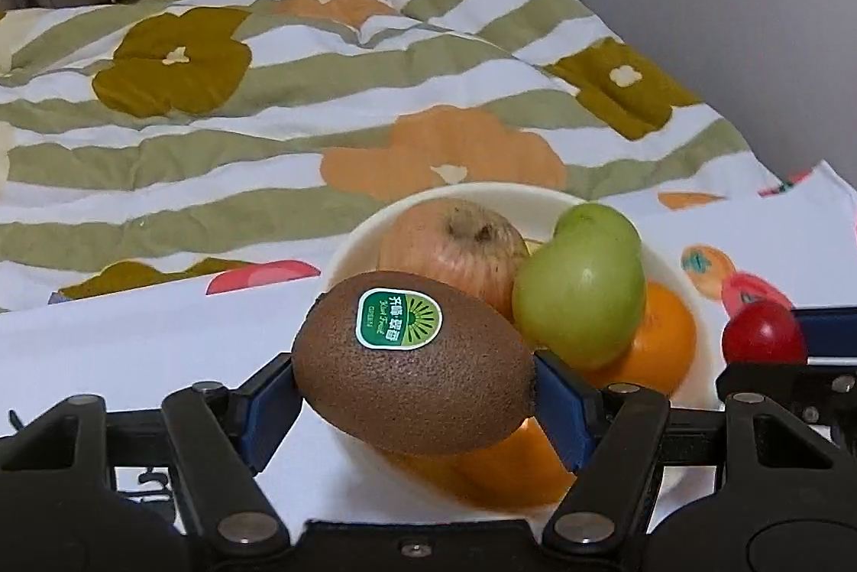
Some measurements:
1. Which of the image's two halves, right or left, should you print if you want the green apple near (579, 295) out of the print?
left
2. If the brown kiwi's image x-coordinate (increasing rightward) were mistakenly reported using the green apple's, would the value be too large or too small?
too large
